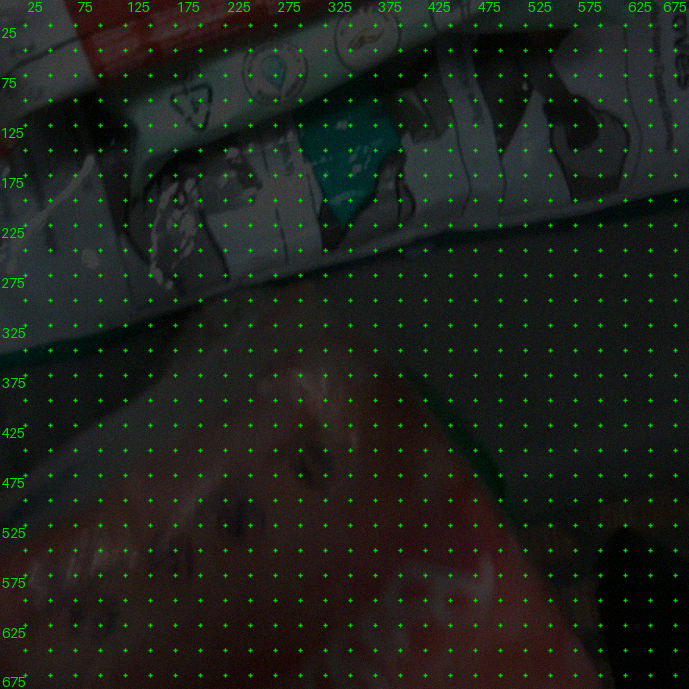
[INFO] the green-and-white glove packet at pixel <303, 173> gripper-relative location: 5 millimeters right; 44 millimeters up; 81 millimeters forward.
